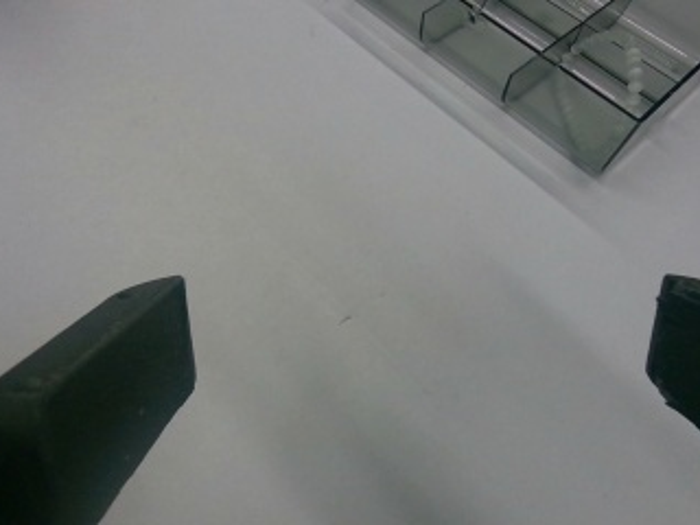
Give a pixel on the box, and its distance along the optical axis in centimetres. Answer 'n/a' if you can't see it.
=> <572, 75>, 25.4cm
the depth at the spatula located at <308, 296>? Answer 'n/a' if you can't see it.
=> n/a
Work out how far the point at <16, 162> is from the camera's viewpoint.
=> 22.9cm.
